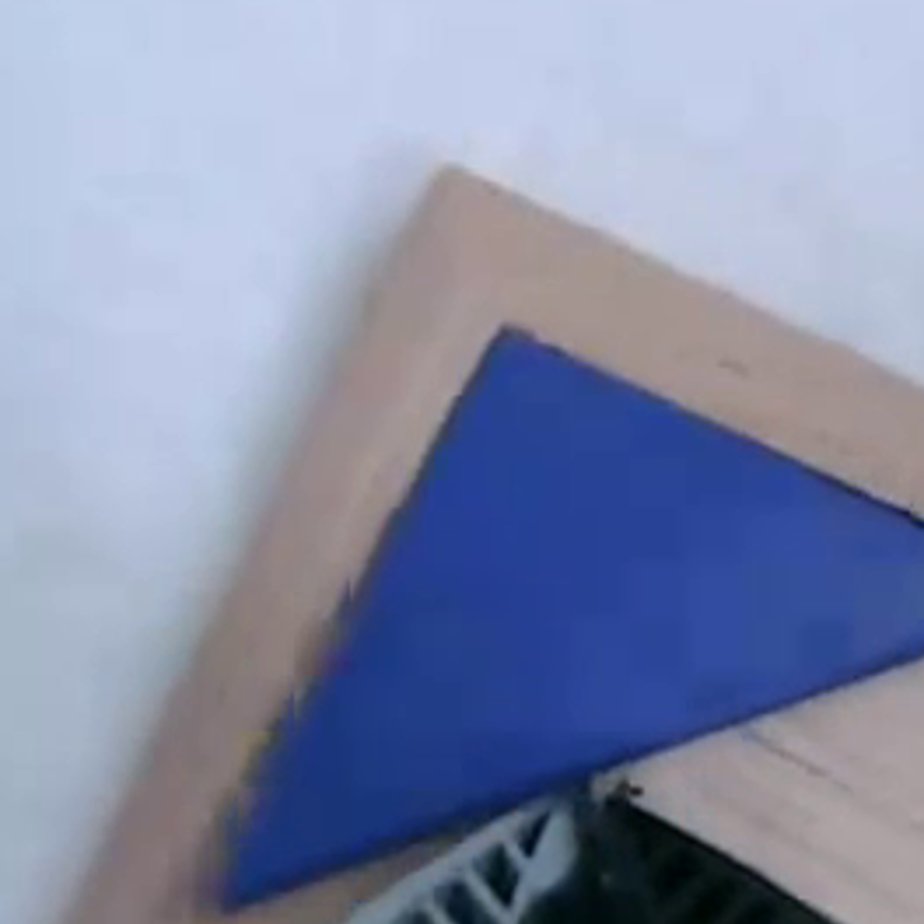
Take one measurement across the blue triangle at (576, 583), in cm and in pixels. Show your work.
Physical size ~ 3.5 cm
Endpoints: (489, 347), (641, 758)
Size in the image = sqrt((641 - 489)**2 + (758 - 347)**2) = 438 px
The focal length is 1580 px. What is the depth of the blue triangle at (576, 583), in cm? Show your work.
Depth = focal length * physical size / size in the image = 1580 * 3.5 / 438 = 12.6 cm
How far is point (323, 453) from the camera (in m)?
0.126
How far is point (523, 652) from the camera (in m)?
0.123
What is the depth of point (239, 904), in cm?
12.2
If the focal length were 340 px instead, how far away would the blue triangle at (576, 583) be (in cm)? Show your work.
Depth = focal length * physical size / size in the image = 340 * 3.5 / 438 = 2.7 cm
